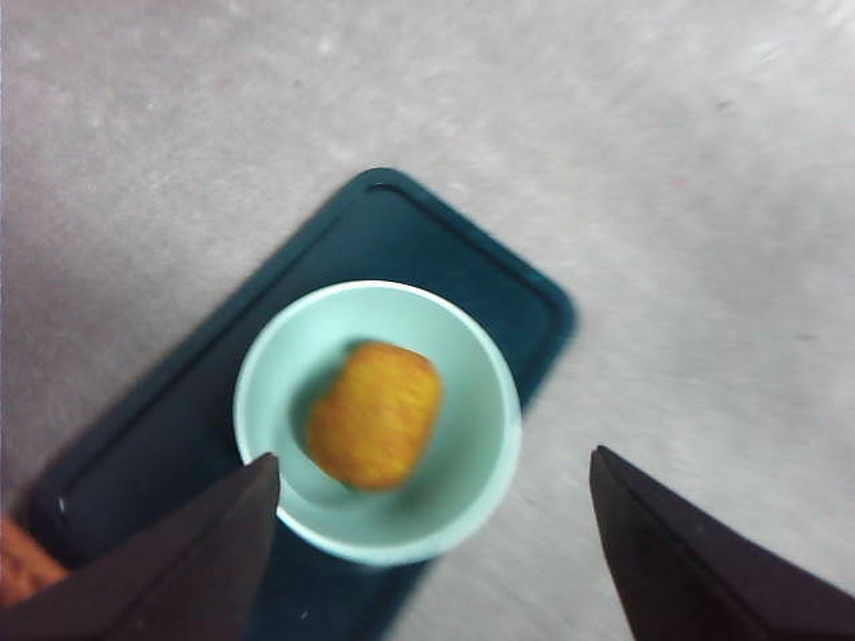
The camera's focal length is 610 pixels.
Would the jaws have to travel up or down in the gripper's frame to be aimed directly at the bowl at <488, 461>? In the end effector's frame, pointing straight at the bowl at <488, 461> requires the gripper to move down.
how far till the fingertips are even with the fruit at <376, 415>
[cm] That'd be 13.6 cm.
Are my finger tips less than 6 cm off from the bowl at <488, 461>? nope
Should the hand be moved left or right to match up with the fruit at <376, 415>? Should be left.
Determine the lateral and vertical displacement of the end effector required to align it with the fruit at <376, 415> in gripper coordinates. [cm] It's 2.9 cm to the left and 6.5 cm down.
